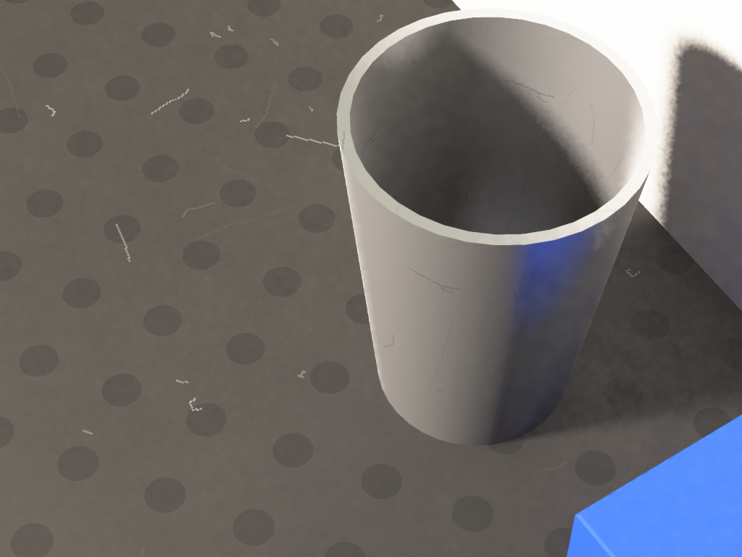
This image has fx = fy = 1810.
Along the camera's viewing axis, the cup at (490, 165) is 471 millimeters out.
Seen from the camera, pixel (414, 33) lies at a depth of 434 millimeters.
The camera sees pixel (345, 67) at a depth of 563 millimeters.
